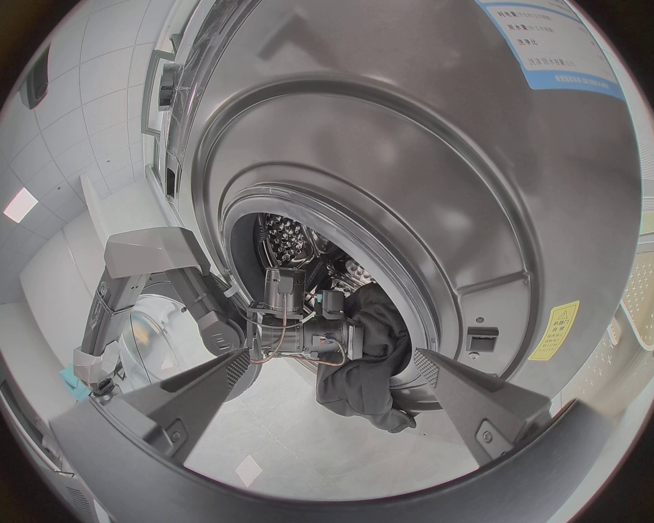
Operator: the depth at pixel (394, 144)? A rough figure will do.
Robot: about 7 cm
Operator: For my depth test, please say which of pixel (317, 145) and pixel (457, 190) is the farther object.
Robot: pixel (317, 145)
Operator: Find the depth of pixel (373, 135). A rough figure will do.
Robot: about 7 cm
